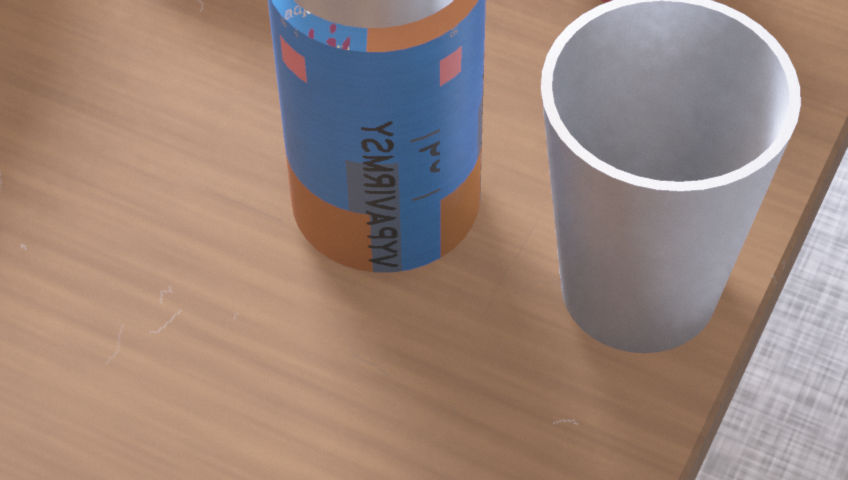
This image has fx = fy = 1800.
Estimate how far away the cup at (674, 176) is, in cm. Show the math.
Real size ≈ 6.3 cm
Edge pixels: (550, 176), (772, 176)
Size in the image = 772 − 550 = 222 px
Distance = focal length × real size / size in the image = 1800 × 6.3 / 222 = 51.1 cm
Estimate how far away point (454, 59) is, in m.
0.511
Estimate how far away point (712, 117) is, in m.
0.548
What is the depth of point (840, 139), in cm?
62.1
